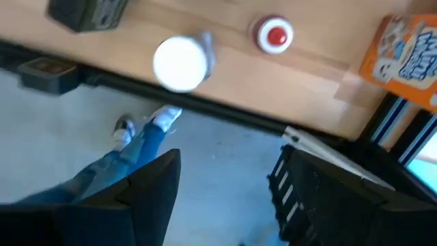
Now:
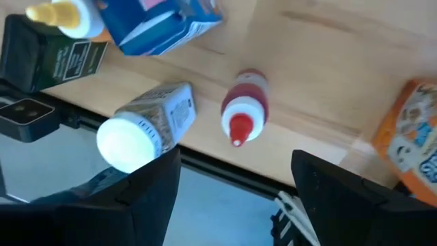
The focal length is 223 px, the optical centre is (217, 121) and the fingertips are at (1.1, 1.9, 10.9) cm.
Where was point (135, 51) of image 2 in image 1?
out of view
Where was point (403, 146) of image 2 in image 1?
[385, 64]
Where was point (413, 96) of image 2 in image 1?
[389, 27]
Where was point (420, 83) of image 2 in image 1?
[393, 16]
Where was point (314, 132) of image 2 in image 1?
[312, 69]
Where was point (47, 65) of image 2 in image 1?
[91, 6]
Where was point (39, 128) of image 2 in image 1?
[65, 82]
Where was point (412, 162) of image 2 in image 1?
[393, 73]
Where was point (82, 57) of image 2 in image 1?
[113, 6]
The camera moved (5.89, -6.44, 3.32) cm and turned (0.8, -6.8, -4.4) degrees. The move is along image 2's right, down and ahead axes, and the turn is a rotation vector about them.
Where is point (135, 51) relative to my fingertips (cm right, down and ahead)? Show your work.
Match in image 1: out of view, so can't triangulate
Depth by eye ≈ 11.3 cm
Right of the camera = (x − centre x) × depth ÷ focal length = (135 − 217) × 11.3 ÷ 223 = -4.2 cm
Down from the camera = (y − centre y) × depth ÷ focal length = (51 − 121) × 11.3 ÷ 223 = -3.5 cm
Offset = (right, down, depth) − fingertips = (-4.2, -3.5, 11.3) − (1.1, 1.9, 10.9) = (-5.3, -5.4, 0.4) cm
Between the fingers? no
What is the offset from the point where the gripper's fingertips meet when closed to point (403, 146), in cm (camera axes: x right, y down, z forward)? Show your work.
Match in image 1: (385, 64)
Lens distortion: small
With the camera's turn undone = (385, 64) rotated by (-0.8, 6.8, 4.4) degrees = (434, 77)
Parallax in y = 77 − 146 = -69 px
Pixels from centre = 77 − 121 = -44 px
Depth = (focal length × move down − pixels from centre × move ahead) ÷ parallax = (223 × (-6.44) − (-44) × 3.32) ÷ (-69) = (-1436.12 − (-146.08)) ÷ (-69) = -1290.04 ÷ (-69) = 18.7 cm
Right of the camera ≈ 15.9 cm
Down from the camera ≈ 2.1 cm
Offset = (right, down, depth) − fingertips = (15.9, 2.1, 18.7) − (1.1, 1.9, 10.9) = (14.8, 0.2, 7.8) cm
Between the fingers? no
